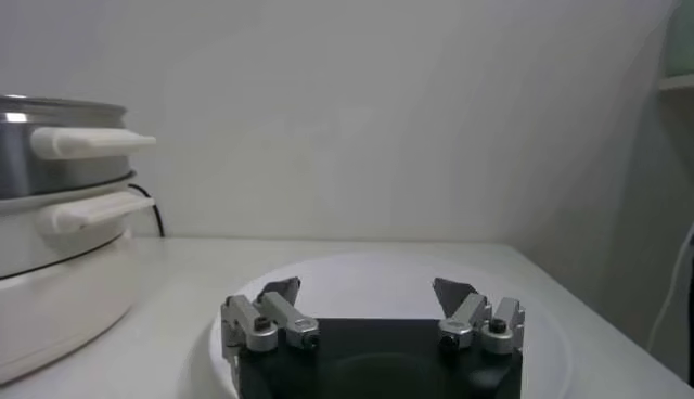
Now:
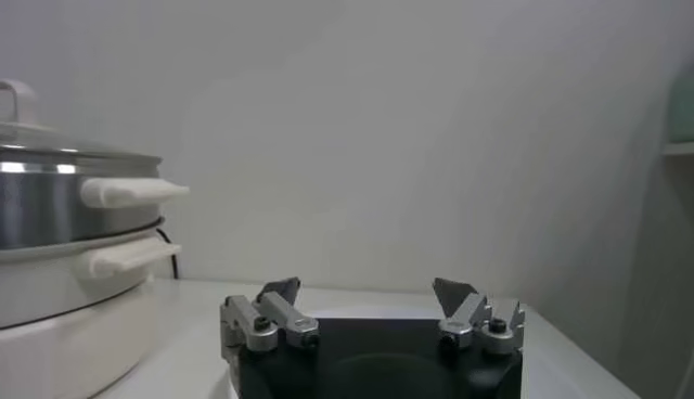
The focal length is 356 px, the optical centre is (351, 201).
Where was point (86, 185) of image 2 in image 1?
[35, 135]
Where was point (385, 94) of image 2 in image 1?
[367, 35]
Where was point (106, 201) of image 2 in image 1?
[61, 151]
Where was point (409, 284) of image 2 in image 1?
[396, 233]
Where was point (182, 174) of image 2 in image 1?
[158, 128]
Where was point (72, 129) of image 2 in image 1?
[34, 83]
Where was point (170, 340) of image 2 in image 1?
[156, 295]
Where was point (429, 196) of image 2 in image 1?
[416, 143]
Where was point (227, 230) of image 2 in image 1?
[210, 185]
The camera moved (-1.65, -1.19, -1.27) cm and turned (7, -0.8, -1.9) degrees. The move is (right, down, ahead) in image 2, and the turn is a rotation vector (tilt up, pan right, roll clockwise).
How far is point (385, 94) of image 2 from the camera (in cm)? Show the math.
Same point in image 1: (367, 35)
Lens distortion: small
Without the rotation = (367, 35) rotated by (-7, 0.8, 1.9) degrees = (376, 86)
Disparity in x = 376 - 385 = -9 px, too small to triangulate
Depth by eye ≈ 60.9 cm
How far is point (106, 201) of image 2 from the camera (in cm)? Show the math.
Same point in image 1: (61, 151)
Lens distortion: small
Without the rotation = (61, 151) rotated by (-7, 0.8, 1.9) degrees = (73, 186)
Disparity in x = 73 - 106 = -33 px
Pixels from centre = 73 - 351 = -278 px
Depth = (focal length · move right - pixels from centre · move ahead) / disparity = (356 · (-1.65) - (-278) · (-1.27)) / (-33) = (-587.4 - 353.06) / (-33) = -940.46 / (-33) = 28.5 cm
